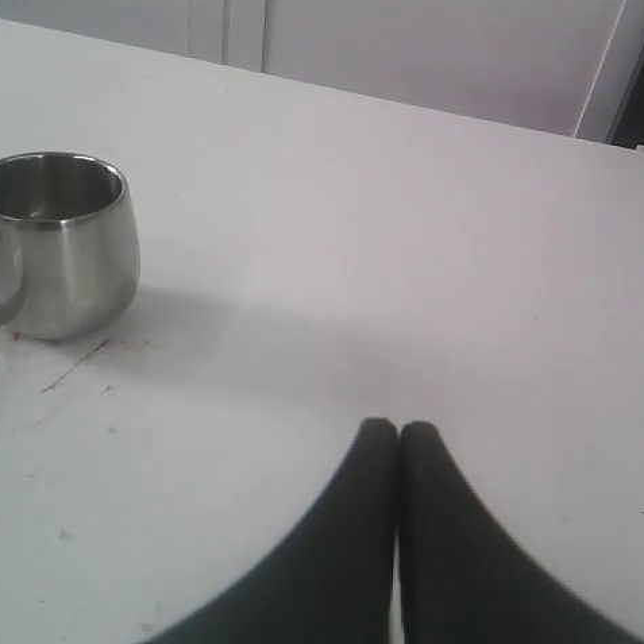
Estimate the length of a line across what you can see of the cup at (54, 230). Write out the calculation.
Real size ≈ 9.8 cm
Endpoints: (54, 153), (54, 339)
Size in the image = 339 − 153 = 186 px
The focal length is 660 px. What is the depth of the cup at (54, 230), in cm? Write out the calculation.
Depth = focal length × real size ÷ size in the image = 660 × 9.8 ÷ 186 = 34.8 cm
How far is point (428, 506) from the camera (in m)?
0.09
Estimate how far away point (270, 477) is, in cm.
31.7
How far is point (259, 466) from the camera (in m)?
0.32
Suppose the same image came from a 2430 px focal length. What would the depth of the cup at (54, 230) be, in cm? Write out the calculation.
Depth = focal length × real size ÷ size in the image = 2430 × 9.8 ÷ 186 = 128.0 cm
